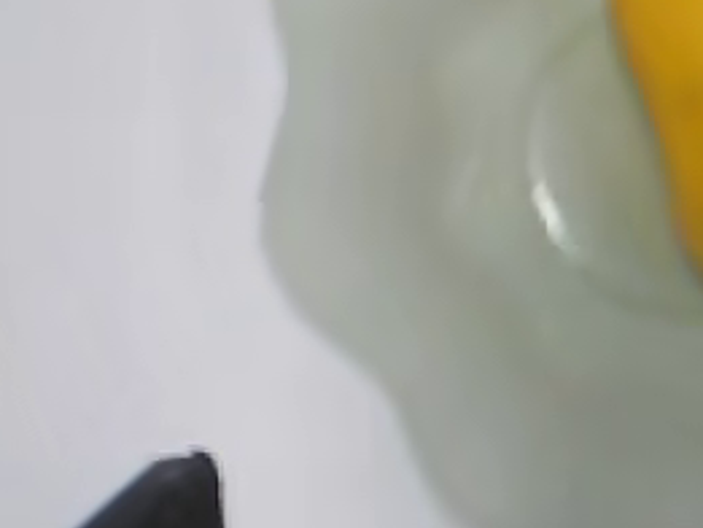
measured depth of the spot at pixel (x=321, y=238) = 295 mm
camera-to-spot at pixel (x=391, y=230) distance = 309 mm
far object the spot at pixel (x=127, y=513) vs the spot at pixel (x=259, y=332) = The spot at pixel (x=259, y=332)
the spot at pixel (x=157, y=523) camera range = 106 mm
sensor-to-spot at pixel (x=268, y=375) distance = 342 mm
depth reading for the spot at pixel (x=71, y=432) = 346 mm
